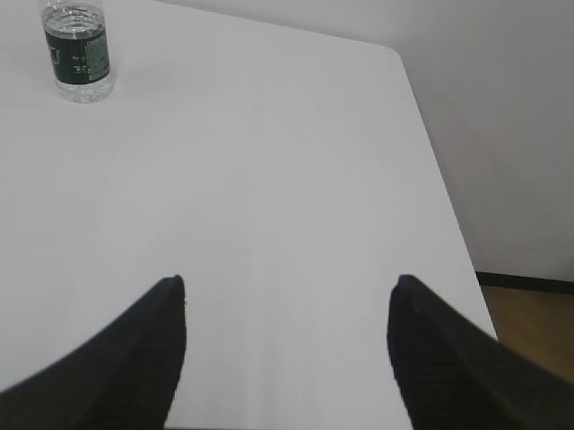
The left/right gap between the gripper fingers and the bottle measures 20.6 centimeters to the left.
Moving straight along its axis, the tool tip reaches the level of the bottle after 38.4 centimeters.
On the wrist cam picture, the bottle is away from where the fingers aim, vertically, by 2.1 centimeters up.
